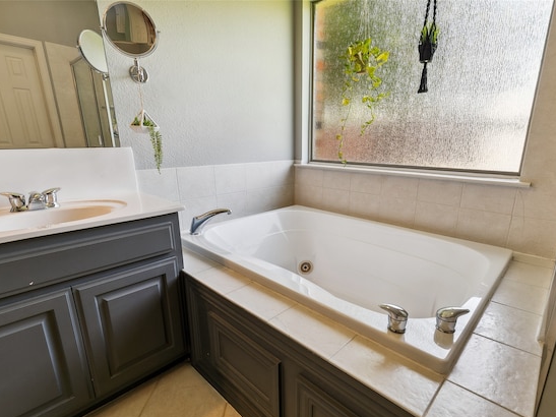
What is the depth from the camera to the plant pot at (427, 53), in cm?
158.0
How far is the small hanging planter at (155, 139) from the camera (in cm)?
149.3
